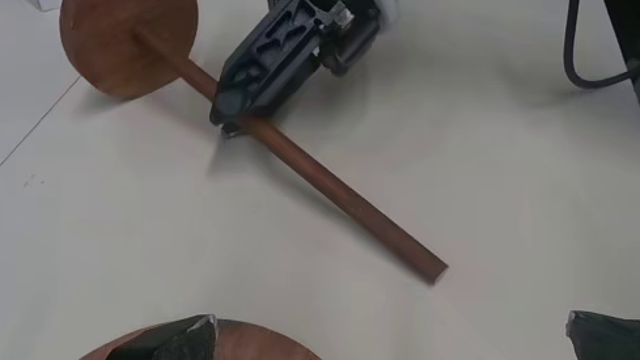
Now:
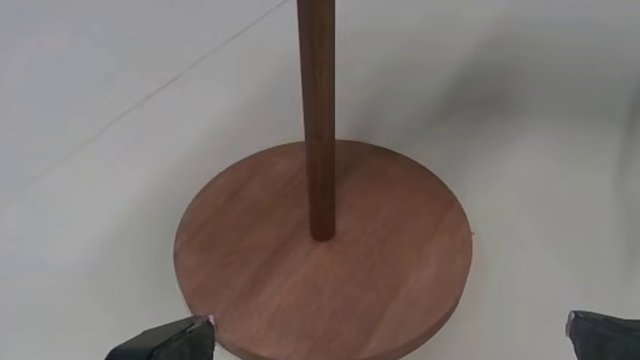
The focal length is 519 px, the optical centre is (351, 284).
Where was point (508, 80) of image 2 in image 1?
[338, 176]
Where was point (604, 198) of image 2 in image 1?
[481, 305]
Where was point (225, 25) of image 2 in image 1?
out of view
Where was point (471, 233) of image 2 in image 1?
out of view
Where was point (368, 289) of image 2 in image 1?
out of view
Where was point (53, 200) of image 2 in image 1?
out of view
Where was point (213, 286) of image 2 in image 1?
out of view
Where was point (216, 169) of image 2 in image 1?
out of view
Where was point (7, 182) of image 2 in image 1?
out of view
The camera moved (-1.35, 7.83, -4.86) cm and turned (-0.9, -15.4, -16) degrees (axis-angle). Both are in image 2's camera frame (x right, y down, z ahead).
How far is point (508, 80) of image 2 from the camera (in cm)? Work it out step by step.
Match in image 1: (338, 176)
Lens distortion: small
With the camera's turn undone = (338, 176) rotated by (0.9, 15.4, 16) degrees = (512, 184)
Disparity in y = 184 - 80 = 104 px
Pixels from centre = 184 - 284 = -100 px
Depth = (focal length × move down - pixels from centre × move ahead) / disparity = (519 × 7.83 - (-100) × (-4.86)) / 104 = (4063.77 - 486) / 104 = 3577.77 / 104 = 34.4 cm
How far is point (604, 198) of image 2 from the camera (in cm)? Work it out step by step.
Match in image 1: (481, 305)
Lens distortion: small
With the camera's turn undone = (481, 305) rotated by (0.9, 15.4, 16) degrees = (630, 359)
Disparity in y = 359 - 198 = 161 px
Pixels from centre = 359 - 284 = 75 px
Depth = (focal length × move down - pixels from centre × move ahead) / disparity = (519 × 7.83 - 75 × (-4.86)) / 161 = (4063.77 - (-364.5)) / 161 = 4428.27 / 161 = 27.5 cm
